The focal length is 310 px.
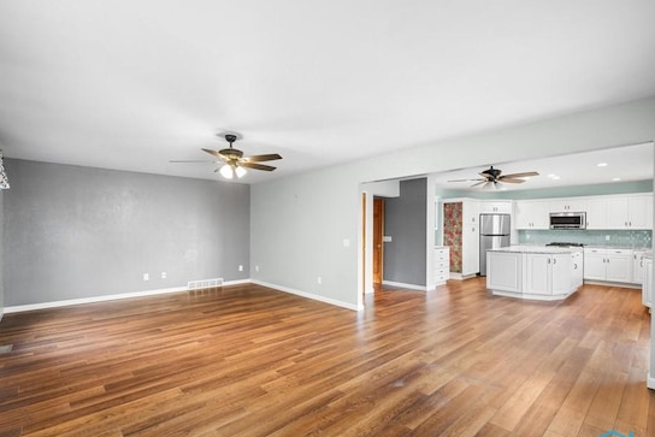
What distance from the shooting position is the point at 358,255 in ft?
17.5

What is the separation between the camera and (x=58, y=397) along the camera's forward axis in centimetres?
251

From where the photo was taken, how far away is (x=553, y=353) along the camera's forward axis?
3.35 meters

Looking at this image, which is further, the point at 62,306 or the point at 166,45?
the point at 62,306

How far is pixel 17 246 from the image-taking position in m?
5.26

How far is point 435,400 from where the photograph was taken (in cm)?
242

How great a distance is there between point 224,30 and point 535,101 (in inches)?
105

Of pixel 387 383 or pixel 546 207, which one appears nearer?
pixel 387 383

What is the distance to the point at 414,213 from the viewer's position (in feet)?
23.7

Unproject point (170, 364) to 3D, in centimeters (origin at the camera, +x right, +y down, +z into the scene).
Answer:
(-160, 149, 315)

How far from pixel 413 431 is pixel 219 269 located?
634 centimetres

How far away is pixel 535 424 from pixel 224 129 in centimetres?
398

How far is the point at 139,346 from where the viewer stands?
3.65 m

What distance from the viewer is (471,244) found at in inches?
344

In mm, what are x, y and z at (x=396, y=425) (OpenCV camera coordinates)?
(481, 1437, 2100)

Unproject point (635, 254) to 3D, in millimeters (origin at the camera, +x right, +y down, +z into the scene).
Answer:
(6922, 825, 6911)

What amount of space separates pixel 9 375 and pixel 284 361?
8.36ft

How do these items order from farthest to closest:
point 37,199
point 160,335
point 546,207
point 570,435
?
point 546,207 > point 37,199 > point 160,335 > point 570,435

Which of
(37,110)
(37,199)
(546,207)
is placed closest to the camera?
(37,110)

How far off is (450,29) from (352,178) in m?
3.55

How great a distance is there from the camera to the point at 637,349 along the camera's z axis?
11.2ft

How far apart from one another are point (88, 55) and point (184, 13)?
0.94m

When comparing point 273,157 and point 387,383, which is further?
point 273,157
